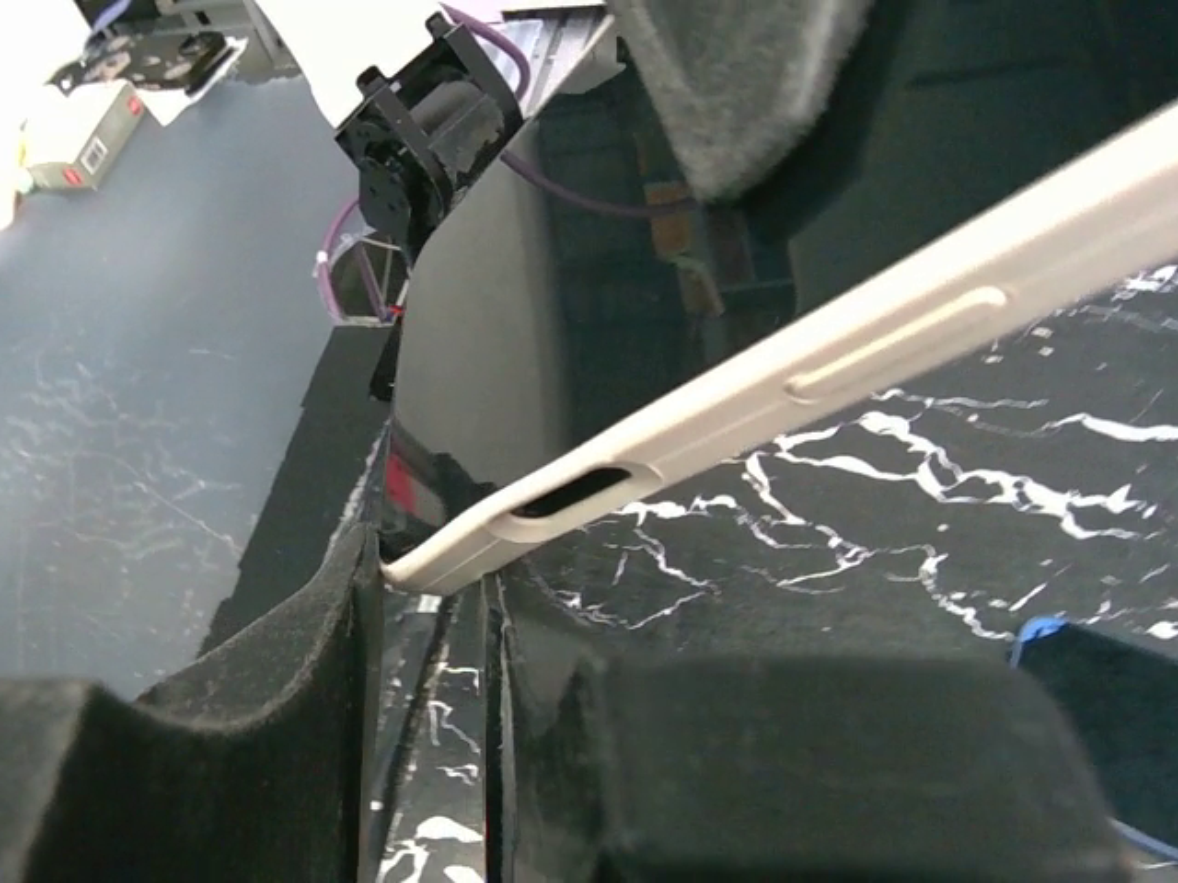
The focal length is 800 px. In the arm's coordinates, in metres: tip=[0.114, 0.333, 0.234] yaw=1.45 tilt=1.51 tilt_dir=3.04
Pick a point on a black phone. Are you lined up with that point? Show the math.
Black phone: at (1160, 712)
Where the gripper would land if lowered vertically: (585, 806)
Gap right in the image ≈ 0.212 m
Gap up in the image ≈ 0.016 m
Image right, in the arm's axes = (cos(yaw), sin(yaw)) = (cos(1.45), sin(1.45)) = (0.121, 0.993)
Image up, in the arm's axes = (-sin(yaw), cos(yaw)) = (-0.993, 0.121)
Move = gap right · image right + gap up · image up = 0.212 · (0.121, 0.993) + 0.016 · (-0.993, 0.121) = (0.010, 0.212) m
New position = tip + move = (0.114, 0.333) + (0.010, 0.212) = (0.124, 0.545) m
Length of the move = √(0.010² + 0.212²) = 0.212 m
Lined up (within 0.02 m)? 0.212 ≥ 0.02, so no
